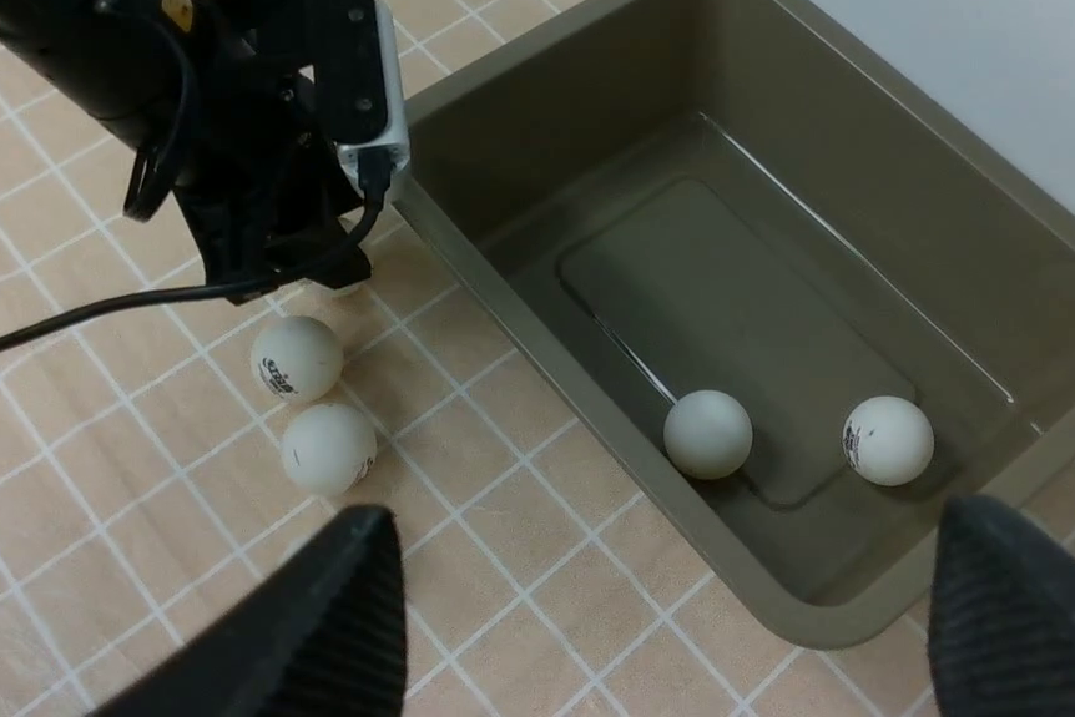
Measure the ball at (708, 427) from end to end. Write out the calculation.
Real size ≈ 3.9 cm
Opposite edges: (708, 390), (708, 479)
Apparent size = 479 − 390 = 89 px
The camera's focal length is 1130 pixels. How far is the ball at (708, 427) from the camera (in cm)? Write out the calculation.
Distance from the camera = focal length × real size / apparent size = 1130 × 3.9 / 89 = 49.5 cm
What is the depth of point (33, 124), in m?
0.604
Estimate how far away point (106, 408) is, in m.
0.522
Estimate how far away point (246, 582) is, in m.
0.483
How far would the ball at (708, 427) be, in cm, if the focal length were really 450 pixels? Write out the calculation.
Distance from the camera = focal length × real size / apparent size = 450 × 3.9 / 89 = 19.7 cm
